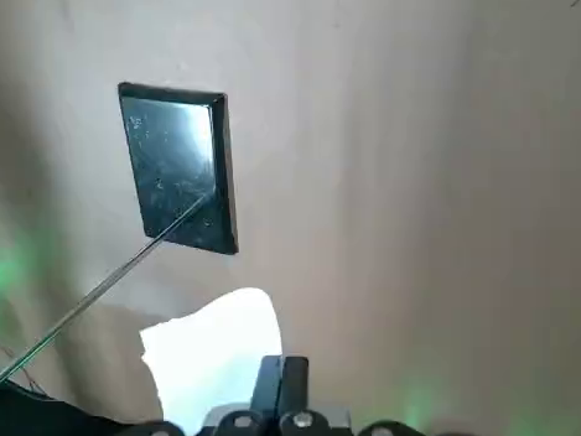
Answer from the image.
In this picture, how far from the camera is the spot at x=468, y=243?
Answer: about 0.500 meters
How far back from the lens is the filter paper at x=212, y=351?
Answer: about 0.176 meters
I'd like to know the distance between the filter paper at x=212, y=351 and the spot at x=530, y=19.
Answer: about 0.370 meters
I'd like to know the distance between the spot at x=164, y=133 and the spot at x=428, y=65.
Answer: about 0.299 meters
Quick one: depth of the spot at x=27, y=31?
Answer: about 0.571 meters
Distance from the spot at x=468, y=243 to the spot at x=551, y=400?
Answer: about 0.240 meters
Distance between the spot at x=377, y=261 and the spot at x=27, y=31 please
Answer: about 0.490 meters
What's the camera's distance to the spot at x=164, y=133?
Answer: about 0.552 meters
